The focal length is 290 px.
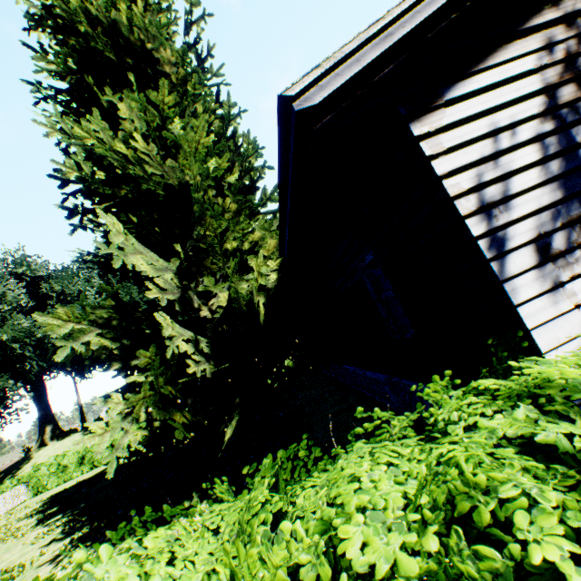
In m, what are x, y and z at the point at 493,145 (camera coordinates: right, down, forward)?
(2.07, -1.47, 2.96)

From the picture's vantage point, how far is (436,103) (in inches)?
120

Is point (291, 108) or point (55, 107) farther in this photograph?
point (55, 107)

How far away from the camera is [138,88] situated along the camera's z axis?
10.2 m

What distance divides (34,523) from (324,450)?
635 inches

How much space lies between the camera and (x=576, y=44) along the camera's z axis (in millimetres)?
3260

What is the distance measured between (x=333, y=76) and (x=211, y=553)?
3.71 metres

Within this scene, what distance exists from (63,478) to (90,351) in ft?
80.6

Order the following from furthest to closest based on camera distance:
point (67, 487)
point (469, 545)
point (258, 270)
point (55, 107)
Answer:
point (67, 487) → point (55, 107) → point (258, 270) → point (469, 545)

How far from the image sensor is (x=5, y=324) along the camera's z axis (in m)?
37.1

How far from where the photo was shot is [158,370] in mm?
5277

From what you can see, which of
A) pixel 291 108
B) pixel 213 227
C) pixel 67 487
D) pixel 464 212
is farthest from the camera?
pixel 67 487

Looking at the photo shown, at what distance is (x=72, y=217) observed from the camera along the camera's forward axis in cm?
907

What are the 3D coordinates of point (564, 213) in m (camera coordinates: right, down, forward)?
(2.67, -0.75, 2.83)

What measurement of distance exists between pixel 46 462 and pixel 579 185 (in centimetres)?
4355

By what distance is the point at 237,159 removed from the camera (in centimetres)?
1063

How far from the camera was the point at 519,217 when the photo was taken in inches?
111

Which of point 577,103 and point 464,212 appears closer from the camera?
point 464,212

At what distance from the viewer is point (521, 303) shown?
8.66 feet

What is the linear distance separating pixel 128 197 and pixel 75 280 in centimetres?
5310

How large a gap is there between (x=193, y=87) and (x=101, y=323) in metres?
7.51

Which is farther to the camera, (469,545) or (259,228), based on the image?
(259,228)

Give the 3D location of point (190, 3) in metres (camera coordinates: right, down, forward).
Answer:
(-3.60, -10.32, 10.43)
